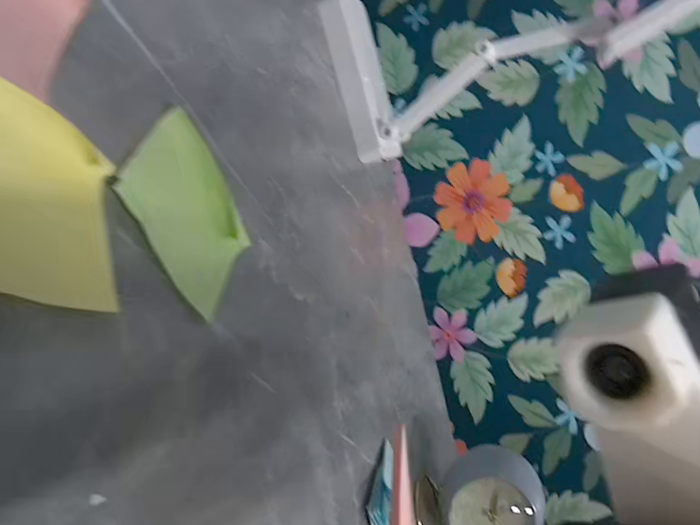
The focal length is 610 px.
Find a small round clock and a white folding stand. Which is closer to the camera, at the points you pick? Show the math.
Small round clock: pixel (494, 496), depth ≈ 49.9 cm
White folding stand: pixel (378, 128), depth ≈ 55.3 cm
Depths: 49.9 < 55.3
Closer to the camera: small round clock
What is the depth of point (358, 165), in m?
0.546
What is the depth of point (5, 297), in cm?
20.2
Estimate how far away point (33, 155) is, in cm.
21.8
